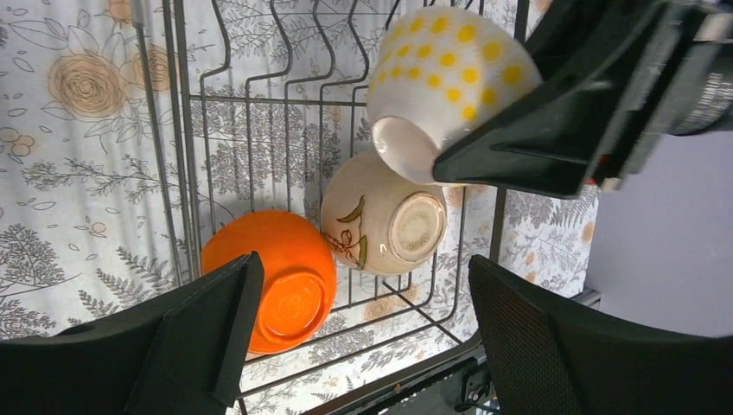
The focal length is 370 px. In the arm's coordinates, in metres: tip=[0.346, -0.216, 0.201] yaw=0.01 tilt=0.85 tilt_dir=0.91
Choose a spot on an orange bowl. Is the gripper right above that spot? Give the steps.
Orange bowl: pixel (270, 233)
Where the gripper would land: (230, 189)
Offset right in the image: about 0.011 m
Offset up in the image: about -0.024 m
Image right, in the arm's axes = (cos(yaw), sin(yaw)) = (cos(0.01), sin(0.01)) = (1.000, 0.010)
Image up, in the arm's axes = (-sin(yaw), cos(yaw)) = (-0.010, 1.000)
Move = offset right * image right + offset up * image up = 0.011 * (1.000, 0.010) + (-0.024) * (-0.010, 1.000) = (0.011, -0.024) m
Goal = tip + move = (0.346, -0.216) + (0.011, -0.024) = (0.357, -0.240) m
Distance to move = sqrt(0.011^2 + (-0.024)^2) = 0.026 m
Lined up (within 0.02 m)? 0.026 >= 0.02, so no
